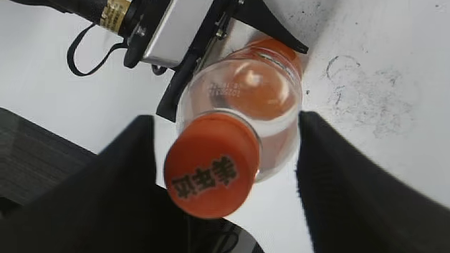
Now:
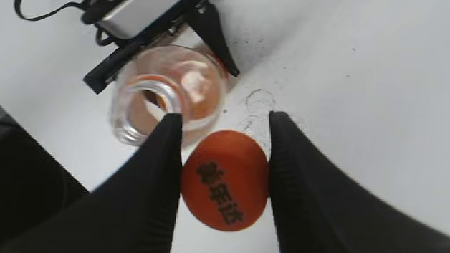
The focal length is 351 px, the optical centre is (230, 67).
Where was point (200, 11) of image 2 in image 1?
[240, 1]
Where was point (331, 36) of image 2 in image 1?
out of view
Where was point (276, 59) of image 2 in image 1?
[343, 17]
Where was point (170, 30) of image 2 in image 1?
[218, 34]
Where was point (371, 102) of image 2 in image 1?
out of view
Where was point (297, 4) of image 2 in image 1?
out of view
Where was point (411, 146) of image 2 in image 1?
out of view
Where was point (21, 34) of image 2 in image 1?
[87, 90]
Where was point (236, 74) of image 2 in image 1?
[304, 51]
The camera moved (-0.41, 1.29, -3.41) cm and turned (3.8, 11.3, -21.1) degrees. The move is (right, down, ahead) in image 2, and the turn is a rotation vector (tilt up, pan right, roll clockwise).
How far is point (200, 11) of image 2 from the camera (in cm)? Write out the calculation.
In image 1: (240, 1)
Lens distortion: small
With the camera's turn undone = (240, 1) rotated by (-3.8, -11.3, 21.1) degrees = (191, 19)
Parallax in x = 191 − 200 = -9 px, too small to triangulate
Depth by eye ≈ 30.9 cm
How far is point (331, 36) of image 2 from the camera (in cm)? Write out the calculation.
In image 1: out of view, so can't triangulate
Depth by eye ≈ 36.4 cm
